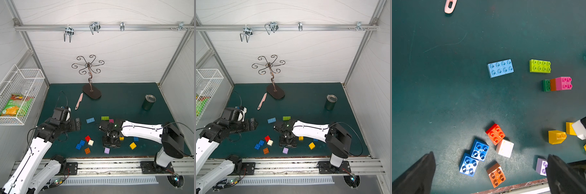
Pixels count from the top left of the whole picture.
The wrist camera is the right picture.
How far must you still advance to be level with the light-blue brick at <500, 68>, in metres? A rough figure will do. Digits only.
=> 0.23
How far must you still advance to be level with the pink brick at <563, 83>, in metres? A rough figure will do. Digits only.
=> 0.22
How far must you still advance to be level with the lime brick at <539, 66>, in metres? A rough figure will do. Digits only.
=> 0.26
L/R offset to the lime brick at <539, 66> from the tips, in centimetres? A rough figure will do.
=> 13 right
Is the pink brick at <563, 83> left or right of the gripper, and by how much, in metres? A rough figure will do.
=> 0.18 right
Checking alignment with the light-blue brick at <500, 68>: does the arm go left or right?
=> right
